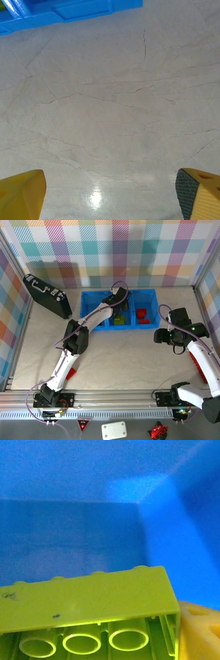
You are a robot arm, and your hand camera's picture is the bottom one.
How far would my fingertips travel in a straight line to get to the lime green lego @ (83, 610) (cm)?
2.1 centimeters
